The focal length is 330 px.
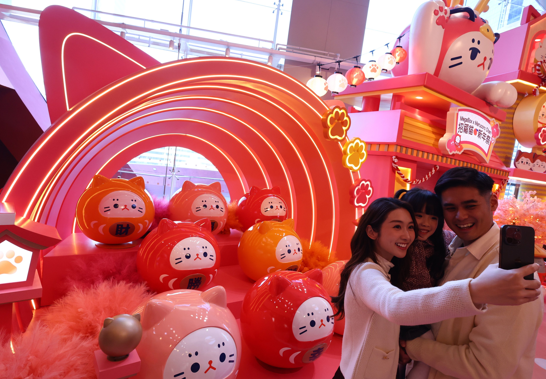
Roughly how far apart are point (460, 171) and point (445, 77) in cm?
574

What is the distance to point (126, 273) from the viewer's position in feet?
12.0

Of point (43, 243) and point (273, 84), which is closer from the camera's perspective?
point (43, 243)

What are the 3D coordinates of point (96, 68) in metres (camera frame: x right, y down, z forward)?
(-1.96, -1.35, 3.69)

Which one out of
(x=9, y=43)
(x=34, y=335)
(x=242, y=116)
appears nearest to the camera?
(x=34, y=335)

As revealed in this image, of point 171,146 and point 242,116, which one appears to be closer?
point 242,116

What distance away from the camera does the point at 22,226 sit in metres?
2.03

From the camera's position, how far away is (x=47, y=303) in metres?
3.59

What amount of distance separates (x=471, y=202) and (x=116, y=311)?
8.62ft

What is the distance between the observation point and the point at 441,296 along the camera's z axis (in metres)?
1.11

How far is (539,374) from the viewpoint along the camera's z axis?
3.75 metres

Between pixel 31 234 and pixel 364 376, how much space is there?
6.88 ft

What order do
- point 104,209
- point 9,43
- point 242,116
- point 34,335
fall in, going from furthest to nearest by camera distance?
1. point 9,43
2. point 242,116
3. point 104,209
4. point 34,335

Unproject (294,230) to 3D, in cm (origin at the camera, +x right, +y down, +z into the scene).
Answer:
(36, 68, 550)

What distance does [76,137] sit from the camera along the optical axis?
2804 millimetres

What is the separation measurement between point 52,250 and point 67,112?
1820mm

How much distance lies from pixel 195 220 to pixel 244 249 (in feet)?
3.17

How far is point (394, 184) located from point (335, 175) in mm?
1651

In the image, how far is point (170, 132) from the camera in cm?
626

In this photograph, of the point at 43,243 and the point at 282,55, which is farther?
the point at 282,55

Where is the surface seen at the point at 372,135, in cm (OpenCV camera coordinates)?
(194, -105, 650)

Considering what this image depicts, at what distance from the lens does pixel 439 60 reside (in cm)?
633

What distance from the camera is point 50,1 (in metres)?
9.05
